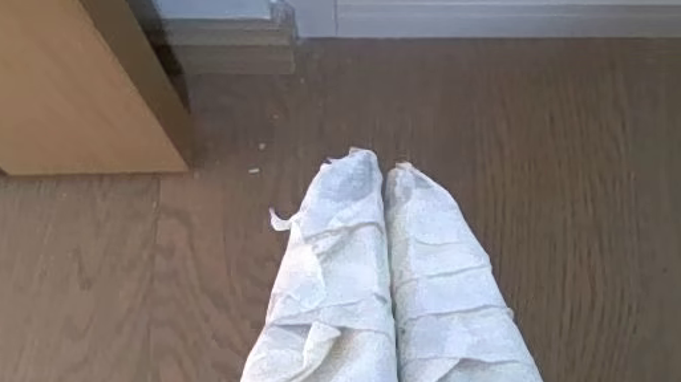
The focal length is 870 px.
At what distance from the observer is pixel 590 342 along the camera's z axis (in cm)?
71.4

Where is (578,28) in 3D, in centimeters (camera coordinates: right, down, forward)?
(20.5, -14.1, 77.0)

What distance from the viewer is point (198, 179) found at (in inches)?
29.26

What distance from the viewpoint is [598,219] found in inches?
29.11

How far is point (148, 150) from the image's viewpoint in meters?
0.662

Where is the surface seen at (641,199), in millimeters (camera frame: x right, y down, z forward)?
(252, 8, 744)

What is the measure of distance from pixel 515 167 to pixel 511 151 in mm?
14

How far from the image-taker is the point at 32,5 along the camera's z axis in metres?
0.423

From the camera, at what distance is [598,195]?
745 mm

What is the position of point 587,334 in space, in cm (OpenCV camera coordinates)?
(20.1, 11.8, 71.5)

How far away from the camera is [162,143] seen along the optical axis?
2.124 feet

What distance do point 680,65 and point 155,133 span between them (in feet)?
1.503

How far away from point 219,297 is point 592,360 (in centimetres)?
30.8

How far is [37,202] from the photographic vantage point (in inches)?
28.87

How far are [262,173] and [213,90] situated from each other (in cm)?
8.9

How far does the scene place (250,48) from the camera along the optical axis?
727mm

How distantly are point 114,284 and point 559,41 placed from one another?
0.440 meters

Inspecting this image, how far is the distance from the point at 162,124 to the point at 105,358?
0.709 ft
